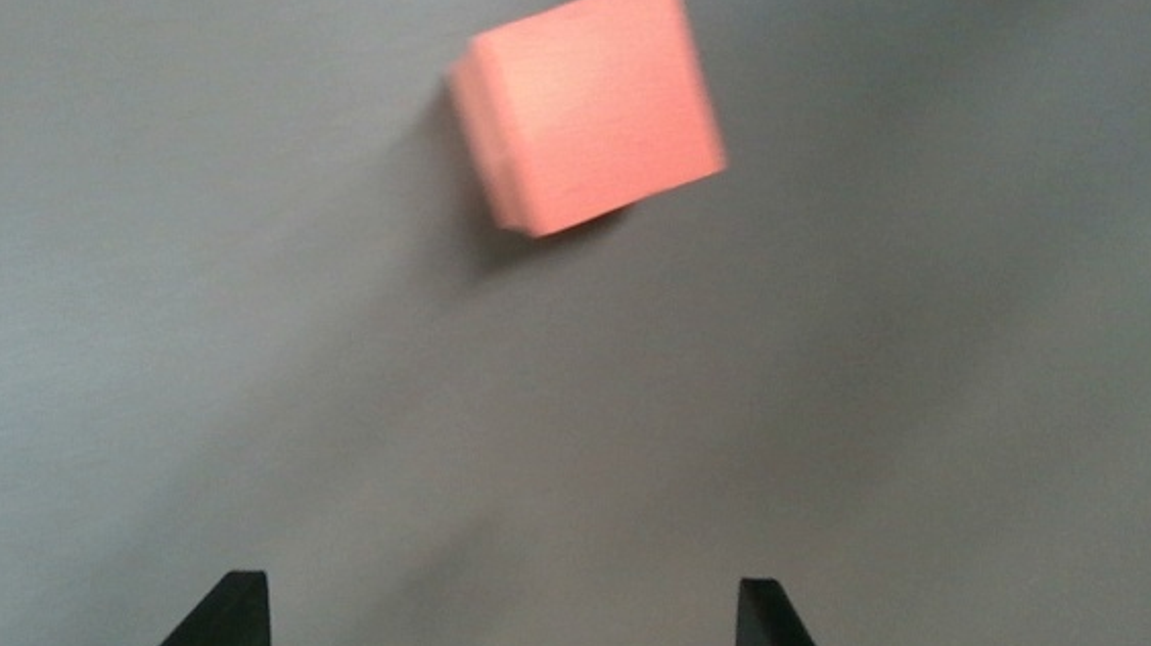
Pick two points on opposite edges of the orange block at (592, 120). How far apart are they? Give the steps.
Real size ≈ 5.7 cm
Endpoints: (554, 9), (622, 205)
Size in pixels = sqrt((622 - 554)^2 + (205 - 9)^2) = 207 px
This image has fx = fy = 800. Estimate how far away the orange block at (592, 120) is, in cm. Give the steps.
Distance = focal length * real size / size in pixels = 800 * 5.7 / 207 = 22.0 cm
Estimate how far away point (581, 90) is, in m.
0.223
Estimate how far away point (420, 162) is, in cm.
27.6
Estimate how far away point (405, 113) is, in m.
0.272
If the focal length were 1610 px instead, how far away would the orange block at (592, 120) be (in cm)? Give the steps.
Distance = focal length * real size / size in pixels = 1610 * 5.7 / 207 = 44.3 cm
